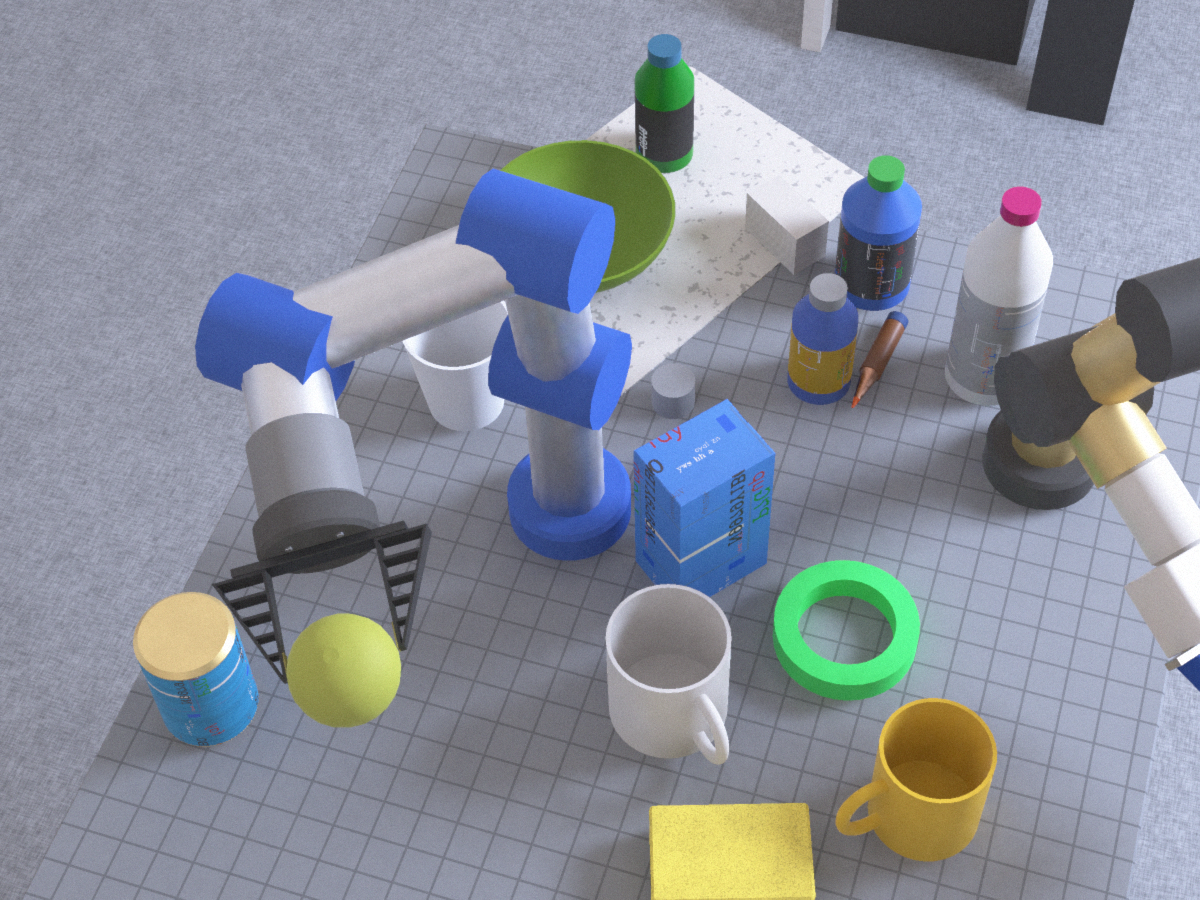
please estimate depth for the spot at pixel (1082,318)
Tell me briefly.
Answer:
The spot at pixel (1082,318) lies at roughly 1.72 meters from the camera.
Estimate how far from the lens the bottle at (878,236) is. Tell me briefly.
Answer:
The camera sees the bottle at (878,236) at a depth of 1.65 meters.
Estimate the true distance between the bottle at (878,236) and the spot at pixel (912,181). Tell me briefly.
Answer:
The distance of the bottle at (878,236) from the spot at pixel (912,181) is about 1.43 meters.
